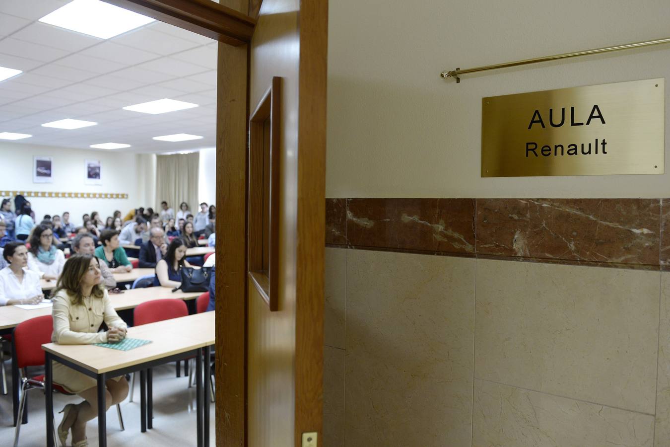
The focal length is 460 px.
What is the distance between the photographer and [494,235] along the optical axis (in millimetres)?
1389

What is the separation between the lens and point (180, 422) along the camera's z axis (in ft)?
12.8

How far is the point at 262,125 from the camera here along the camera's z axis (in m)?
1.47

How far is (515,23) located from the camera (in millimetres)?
1358

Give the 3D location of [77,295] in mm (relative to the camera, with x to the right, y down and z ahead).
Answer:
(-1983, 556, 3555)

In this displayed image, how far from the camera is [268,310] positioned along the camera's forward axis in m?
1.19

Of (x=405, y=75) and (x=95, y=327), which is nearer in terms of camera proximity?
(x=405, y=75)

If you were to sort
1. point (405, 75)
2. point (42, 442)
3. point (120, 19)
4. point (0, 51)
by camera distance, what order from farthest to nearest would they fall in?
point (0, 51) > point (120, 19) > point (42, 442) > point (405, 75)

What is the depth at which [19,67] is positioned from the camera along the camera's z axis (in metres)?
5.95

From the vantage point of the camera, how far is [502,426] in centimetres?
137

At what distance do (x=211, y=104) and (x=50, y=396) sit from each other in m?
5.71

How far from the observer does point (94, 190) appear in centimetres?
1680

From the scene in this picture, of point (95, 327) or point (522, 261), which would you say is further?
point (95, 327)

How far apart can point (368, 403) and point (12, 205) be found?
1669 cm

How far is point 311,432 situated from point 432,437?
79 centimetres

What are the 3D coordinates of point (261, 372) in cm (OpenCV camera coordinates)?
(-21, 42, 130)

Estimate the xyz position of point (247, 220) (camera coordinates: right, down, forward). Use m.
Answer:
(-0.31, -0.01, 1.66)

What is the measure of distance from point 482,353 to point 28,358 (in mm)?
3658

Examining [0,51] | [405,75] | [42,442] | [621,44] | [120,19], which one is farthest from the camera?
[0,51]

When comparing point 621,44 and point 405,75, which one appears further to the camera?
point 405,75

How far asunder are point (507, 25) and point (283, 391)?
120cm

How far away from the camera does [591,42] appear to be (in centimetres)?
125

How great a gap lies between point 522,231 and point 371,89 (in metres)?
0.71
